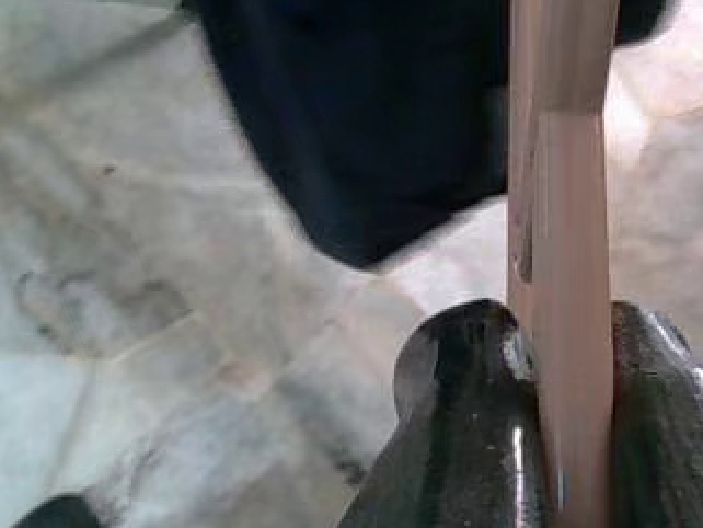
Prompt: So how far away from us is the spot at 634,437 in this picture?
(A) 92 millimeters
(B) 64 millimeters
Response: B

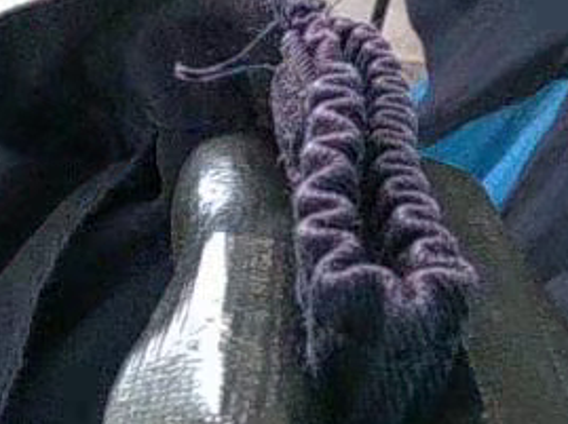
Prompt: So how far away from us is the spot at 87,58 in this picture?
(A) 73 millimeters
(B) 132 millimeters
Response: B

